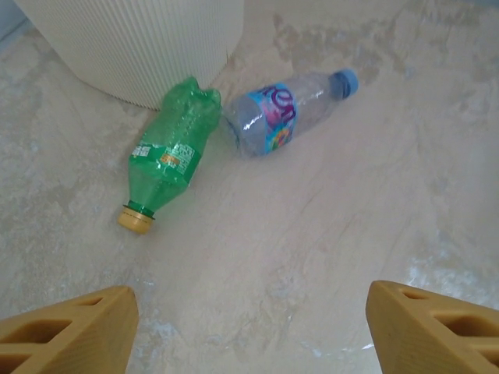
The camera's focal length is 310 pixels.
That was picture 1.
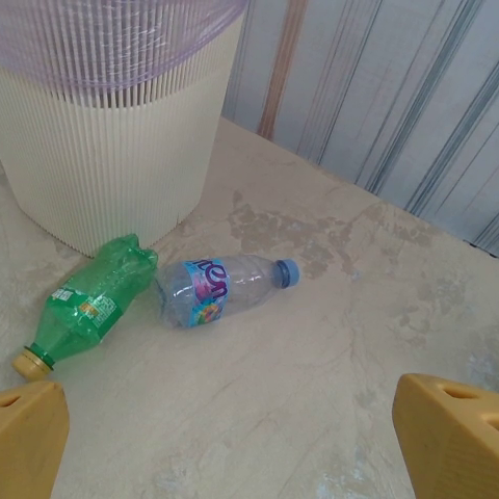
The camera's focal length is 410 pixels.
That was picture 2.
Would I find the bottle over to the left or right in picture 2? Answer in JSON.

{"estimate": "left"}

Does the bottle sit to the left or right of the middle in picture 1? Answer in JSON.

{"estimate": "left"}

